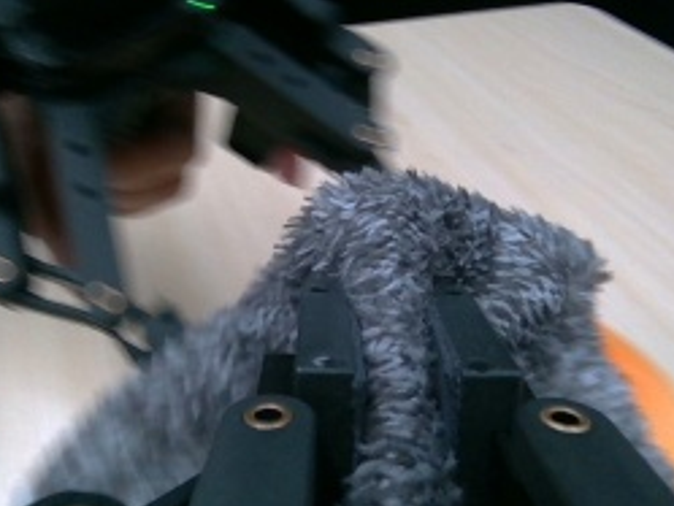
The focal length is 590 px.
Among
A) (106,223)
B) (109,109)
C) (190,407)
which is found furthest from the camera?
(109,109)

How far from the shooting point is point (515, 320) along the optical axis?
9.0cm

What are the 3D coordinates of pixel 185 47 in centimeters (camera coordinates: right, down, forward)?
(-3.8, -5.2, 14.9)

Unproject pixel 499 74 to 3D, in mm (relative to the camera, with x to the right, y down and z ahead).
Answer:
(137, -151, 508)

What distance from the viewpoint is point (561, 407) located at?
0.232 ft

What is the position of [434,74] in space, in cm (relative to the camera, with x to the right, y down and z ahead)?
(8.1, -14.9, 50.0)

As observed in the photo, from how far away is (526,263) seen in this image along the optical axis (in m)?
0.092

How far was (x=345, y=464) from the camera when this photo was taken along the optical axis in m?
0.074

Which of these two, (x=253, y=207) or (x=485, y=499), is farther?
(x=253, y=207)

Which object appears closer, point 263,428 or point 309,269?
point 263,428

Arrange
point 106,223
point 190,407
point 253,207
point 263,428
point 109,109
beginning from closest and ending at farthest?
1. point 263,428
2. point 190,407
3. point 106,223
4. point 109,109
5. point 253,207

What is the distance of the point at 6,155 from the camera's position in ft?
0.413

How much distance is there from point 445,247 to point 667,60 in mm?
568

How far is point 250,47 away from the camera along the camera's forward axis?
15.2 centimetres

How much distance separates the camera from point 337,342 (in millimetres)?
78

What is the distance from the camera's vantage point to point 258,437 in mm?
64

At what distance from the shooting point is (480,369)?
0.071m

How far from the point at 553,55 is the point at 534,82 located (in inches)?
2.53

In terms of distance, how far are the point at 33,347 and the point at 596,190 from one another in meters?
0.342

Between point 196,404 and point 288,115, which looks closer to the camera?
point 196,404

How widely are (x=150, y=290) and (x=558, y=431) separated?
25.5 cm

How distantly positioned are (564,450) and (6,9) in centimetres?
14.1

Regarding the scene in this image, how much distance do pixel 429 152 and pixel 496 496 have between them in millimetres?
352
